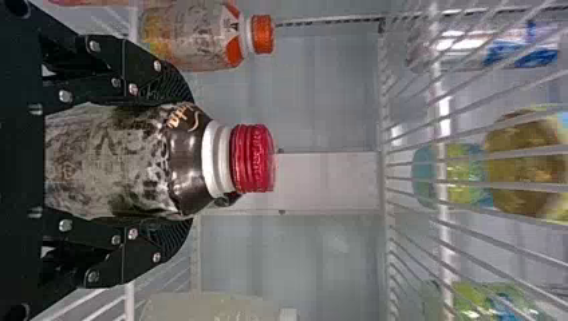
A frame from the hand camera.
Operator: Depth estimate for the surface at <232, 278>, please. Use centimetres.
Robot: 45.1 centimeters
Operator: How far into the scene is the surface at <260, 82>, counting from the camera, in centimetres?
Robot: 45.2 centimeters
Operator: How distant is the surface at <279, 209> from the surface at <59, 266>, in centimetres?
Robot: 34.8 centimeters
